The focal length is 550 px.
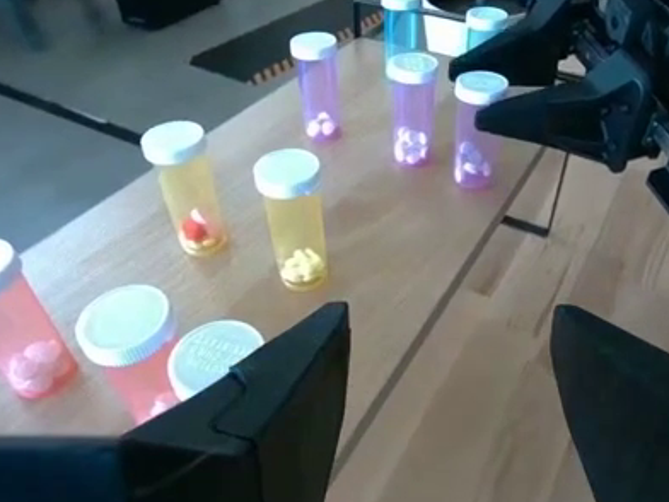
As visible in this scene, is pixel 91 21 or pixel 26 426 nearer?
pixel 26 426

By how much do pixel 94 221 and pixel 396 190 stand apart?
0.161 m

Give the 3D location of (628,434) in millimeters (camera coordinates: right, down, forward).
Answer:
(41, 26, 73)

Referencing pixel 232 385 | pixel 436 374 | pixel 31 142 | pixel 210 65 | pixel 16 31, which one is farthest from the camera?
pixel 16 31

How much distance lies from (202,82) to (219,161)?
8.298 ft

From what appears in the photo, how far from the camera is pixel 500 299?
436mm

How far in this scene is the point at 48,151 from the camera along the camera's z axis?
7.635 feet

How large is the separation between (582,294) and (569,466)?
0.503 ft

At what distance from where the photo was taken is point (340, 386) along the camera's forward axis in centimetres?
9.5

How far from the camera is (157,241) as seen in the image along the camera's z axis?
0.292 meters

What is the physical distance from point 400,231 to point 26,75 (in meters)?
3.108

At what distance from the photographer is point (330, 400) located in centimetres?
8.8

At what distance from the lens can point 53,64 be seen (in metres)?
2.952

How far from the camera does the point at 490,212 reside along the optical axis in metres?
0.289

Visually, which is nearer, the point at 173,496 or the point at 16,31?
the point at 173,496

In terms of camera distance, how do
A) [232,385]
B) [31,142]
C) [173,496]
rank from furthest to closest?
[31,142] > [232,385] > [173,496]

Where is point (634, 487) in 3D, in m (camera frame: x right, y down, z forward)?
(0.042, 0.033, 0.073)

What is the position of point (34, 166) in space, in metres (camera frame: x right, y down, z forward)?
(-1.118, -0.322, 2.246)

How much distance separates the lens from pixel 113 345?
16.6 cm

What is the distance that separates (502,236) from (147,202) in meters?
0.309

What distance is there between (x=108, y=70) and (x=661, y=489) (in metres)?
3.146

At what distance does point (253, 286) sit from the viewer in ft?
0.864

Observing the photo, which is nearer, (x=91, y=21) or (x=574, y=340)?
(x=574, y=340)
